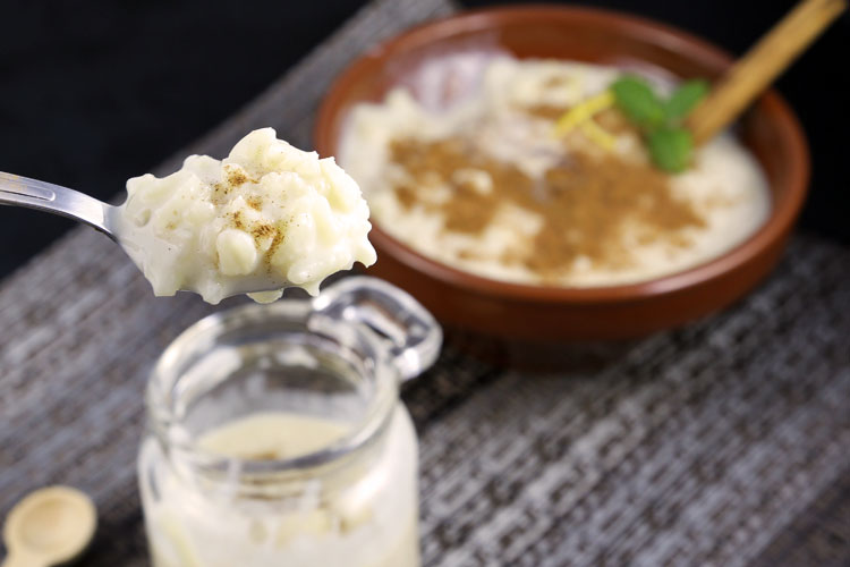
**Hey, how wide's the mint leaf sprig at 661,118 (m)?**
Roughly 0.033m.

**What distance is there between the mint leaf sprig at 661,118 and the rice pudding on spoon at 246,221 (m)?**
~0.219m

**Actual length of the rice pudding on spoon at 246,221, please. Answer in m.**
I'd say 0.052m.

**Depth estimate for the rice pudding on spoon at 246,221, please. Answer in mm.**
I'd say 350mm.

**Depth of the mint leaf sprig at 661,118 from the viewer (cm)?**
Somewhere near 53.5cm.

